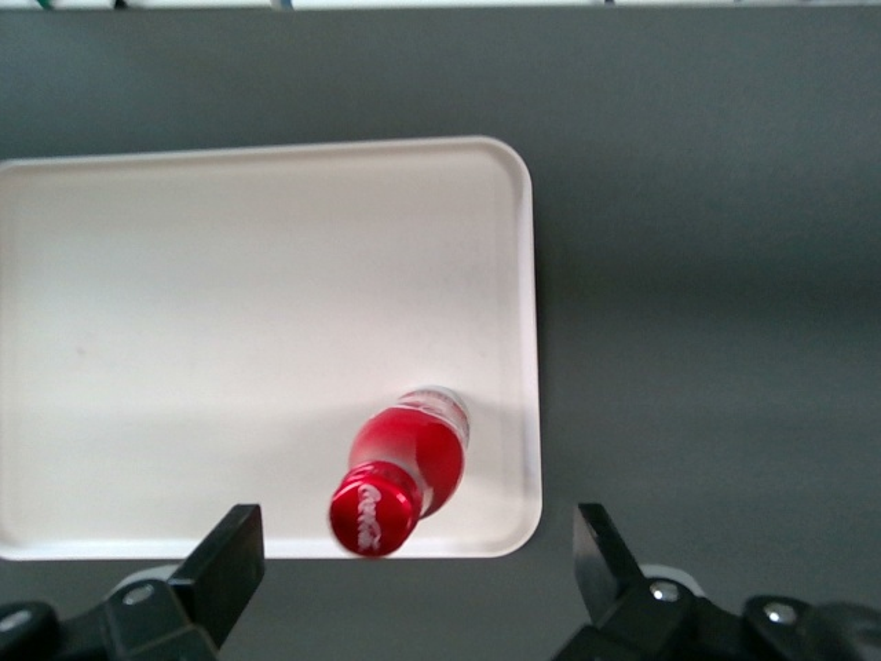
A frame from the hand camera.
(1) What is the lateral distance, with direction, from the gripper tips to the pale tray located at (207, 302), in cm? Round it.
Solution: 15 centimetres left, roughly.
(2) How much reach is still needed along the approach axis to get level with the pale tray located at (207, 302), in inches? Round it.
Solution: The pale tray located at (207, 302): 8 inches.
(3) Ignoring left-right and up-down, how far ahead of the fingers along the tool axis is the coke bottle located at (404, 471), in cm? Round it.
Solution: 4 centimetres from the fingertips.
